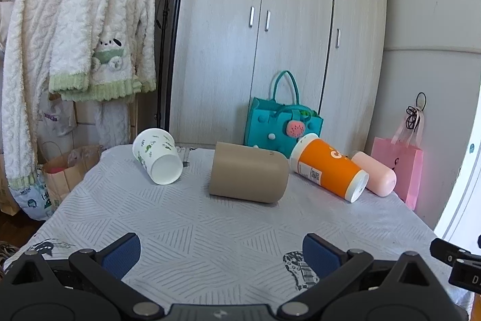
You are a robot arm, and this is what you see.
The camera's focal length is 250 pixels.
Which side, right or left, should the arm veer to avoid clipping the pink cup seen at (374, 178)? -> left
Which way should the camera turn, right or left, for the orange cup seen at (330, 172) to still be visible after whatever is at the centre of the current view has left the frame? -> right
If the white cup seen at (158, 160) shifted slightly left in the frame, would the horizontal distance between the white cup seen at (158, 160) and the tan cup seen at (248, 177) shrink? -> no
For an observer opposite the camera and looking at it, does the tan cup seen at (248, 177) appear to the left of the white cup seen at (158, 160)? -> yes
